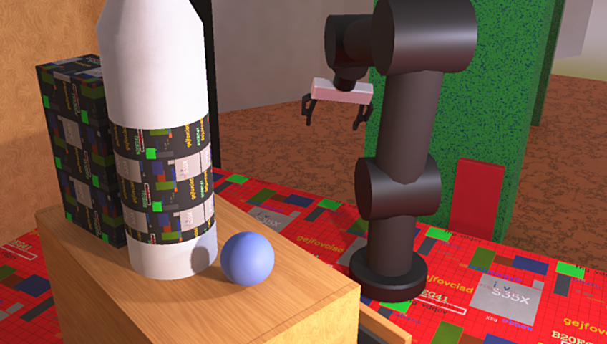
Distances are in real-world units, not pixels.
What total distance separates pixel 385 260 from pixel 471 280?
17.7cm

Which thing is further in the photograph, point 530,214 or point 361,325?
point 530,214

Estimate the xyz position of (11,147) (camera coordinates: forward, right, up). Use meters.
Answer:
(1.027, -0.537, 0.044)

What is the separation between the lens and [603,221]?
240.9 cm

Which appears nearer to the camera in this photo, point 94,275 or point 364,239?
point 94,275

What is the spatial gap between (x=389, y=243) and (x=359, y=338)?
0.216m

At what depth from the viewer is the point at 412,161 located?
0.825 m

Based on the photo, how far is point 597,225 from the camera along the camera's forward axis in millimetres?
2376

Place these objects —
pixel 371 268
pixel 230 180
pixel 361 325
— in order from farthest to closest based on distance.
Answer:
1. pixel 230 180
2. pixel 371 268
3. pixel 361 325

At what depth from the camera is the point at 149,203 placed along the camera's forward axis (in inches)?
19.71

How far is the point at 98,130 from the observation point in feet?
1.724

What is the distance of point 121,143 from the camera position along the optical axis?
48.5 centimetres

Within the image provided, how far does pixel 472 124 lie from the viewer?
2041 millimetres

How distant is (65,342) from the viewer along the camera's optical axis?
723 mm

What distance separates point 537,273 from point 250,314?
68.8 centimetres

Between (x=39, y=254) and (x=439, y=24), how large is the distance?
2.654 ft

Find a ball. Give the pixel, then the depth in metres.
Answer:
(247, 259), 0.502 metres

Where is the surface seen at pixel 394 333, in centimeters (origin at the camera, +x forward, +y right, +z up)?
(67.6, 11.0, -19.5)
